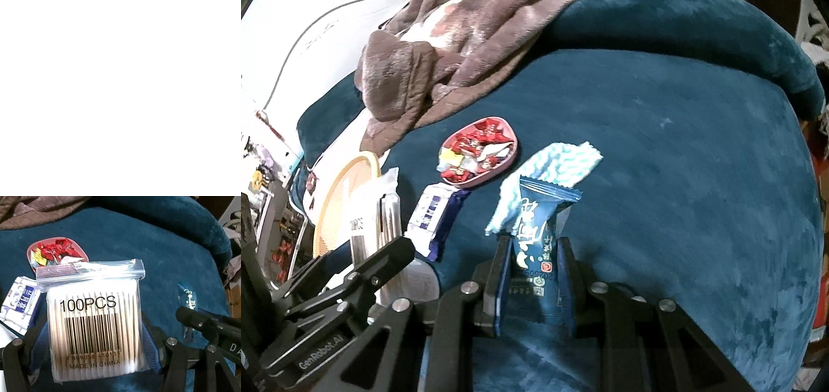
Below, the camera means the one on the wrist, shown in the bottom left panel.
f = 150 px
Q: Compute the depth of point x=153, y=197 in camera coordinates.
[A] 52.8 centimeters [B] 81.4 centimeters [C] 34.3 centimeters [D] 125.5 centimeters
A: [A]
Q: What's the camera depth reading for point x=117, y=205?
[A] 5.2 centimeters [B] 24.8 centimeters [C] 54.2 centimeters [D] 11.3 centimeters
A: [C]
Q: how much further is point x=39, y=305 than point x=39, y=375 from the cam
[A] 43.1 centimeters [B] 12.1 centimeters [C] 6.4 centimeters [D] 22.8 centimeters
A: [C]
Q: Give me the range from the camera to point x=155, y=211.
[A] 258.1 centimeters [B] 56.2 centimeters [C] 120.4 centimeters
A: [B]
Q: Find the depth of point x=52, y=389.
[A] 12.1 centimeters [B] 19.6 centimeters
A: [B]
